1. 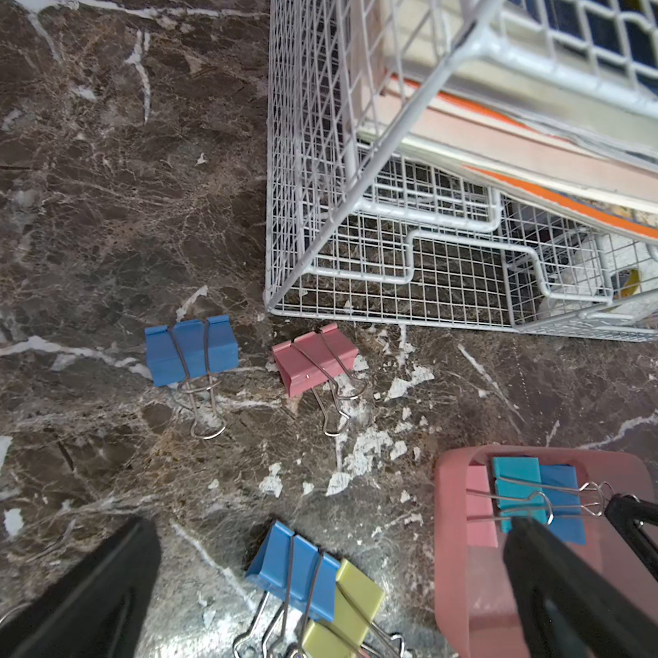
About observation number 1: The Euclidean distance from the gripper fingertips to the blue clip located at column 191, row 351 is 15.0 centimeters.
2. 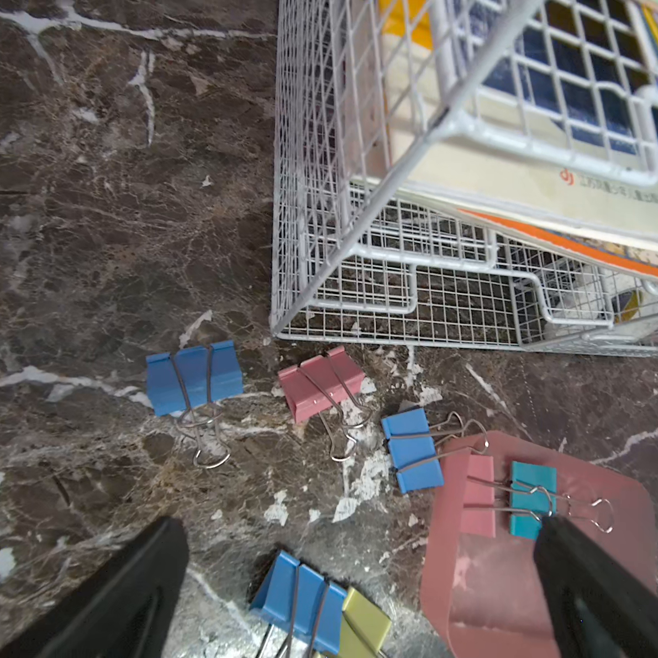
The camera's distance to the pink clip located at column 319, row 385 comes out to 23.6 centimeters.
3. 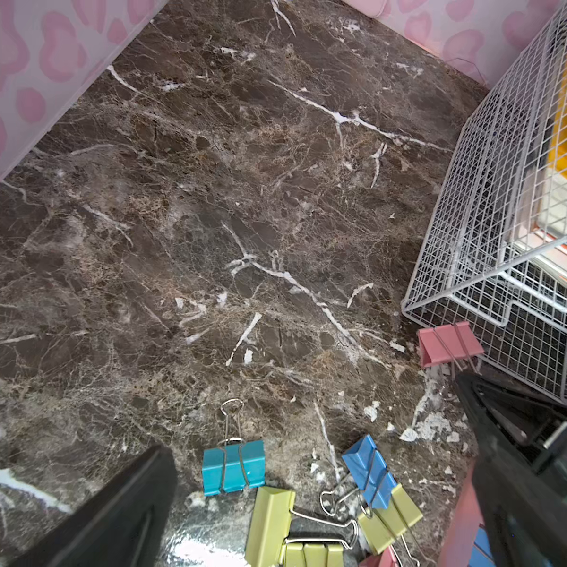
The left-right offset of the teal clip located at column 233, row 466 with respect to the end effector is 7.5 centimeters left.
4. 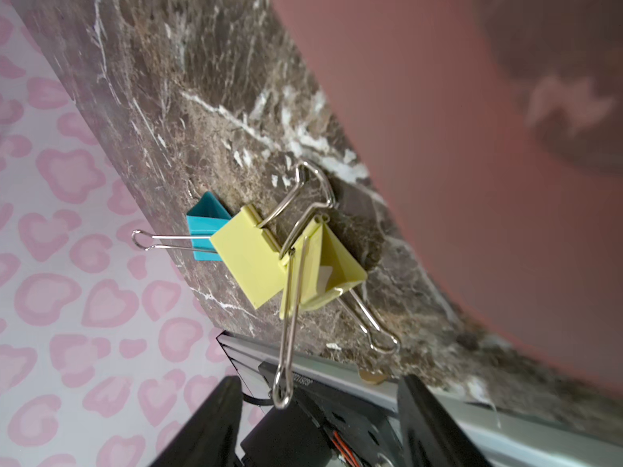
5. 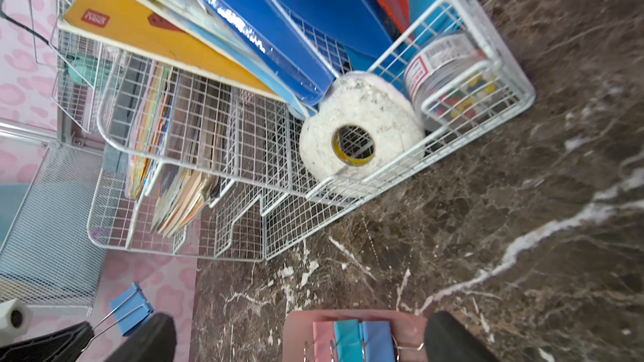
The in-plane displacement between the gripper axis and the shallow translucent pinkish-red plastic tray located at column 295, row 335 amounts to 0.1 centimeters left and 21.5 centimeters down.
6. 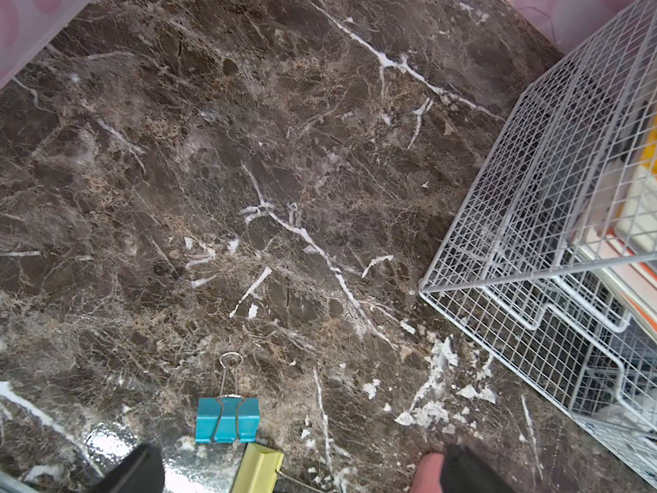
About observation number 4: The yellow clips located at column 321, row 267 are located 4.2 centimeters from the end effector's fingertips.
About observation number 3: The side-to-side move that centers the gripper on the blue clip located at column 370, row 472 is 4.1 centimeters right.
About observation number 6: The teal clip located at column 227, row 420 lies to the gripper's left.
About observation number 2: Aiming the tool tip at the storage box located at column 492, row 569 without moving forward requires 9.8 centimeters right and 18.8 centimeters down.
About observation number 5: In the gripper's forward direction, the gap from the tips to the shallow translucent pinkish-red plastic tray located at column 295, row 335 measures 14.7 centimeters.
